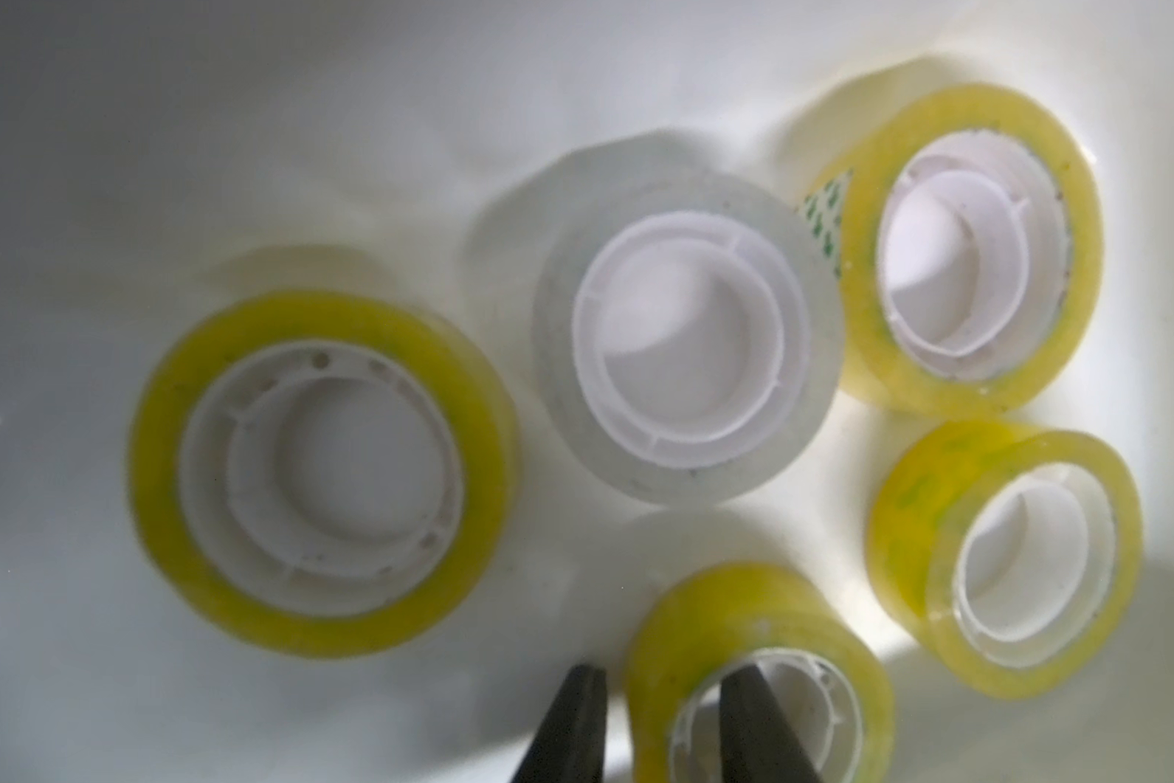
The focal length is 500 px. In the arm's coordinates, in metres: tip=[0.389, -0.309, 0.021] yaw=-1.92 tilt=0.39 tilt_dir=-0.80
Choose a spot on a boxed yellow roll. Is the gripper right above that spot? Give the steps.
Boxed yellow roll: at (955, 213)
Where the gripper would land: (657, 689)
Error right in the image ≈ 0.052 m
Error up in the image ≈ 0.083 m
Image right, in the arm's axes = (cos(yaw), sin(yaw)) = (cos(-1.92), sin(-1.92)) = (-0.342, -0.940)
Image up, in the arm's axes = (-sin(yaw), cos(yaw)) = (0.940, -0.342)
Move = error right * image right + error up * image up = 0.052 * (-0.342, -0.940) + 0.083 * (0.940, -0.342) = (0.060, -0.077) m
New position = tip + move = (0.389, -0.309) + (0.060, -0.077) = (0.449, -0.386) m
Distance to move = sqrt(0.060^2 + (-0.077)^2) = 0.098 m
Lined up (within 0.02 m)? 0.098 >= 0.02, so no
